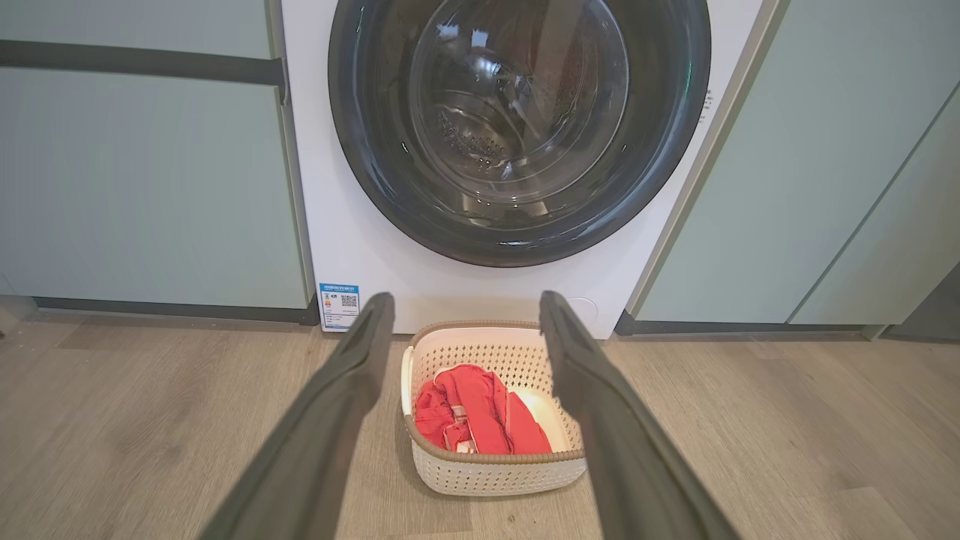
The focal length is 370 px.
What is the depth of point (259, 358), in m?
0.69
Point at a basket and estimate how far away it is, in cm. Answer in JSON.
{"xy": [501, 346], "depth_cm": 64.2}
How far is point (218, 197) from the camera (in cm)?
54.4
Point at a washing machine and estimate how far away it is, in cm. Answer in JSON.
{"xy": [505, 117], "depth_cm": 53.2}
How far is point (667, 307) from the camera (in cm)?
77.4
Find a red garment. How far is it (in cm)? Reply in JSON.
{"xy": [468, 409], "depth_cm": 52.9}
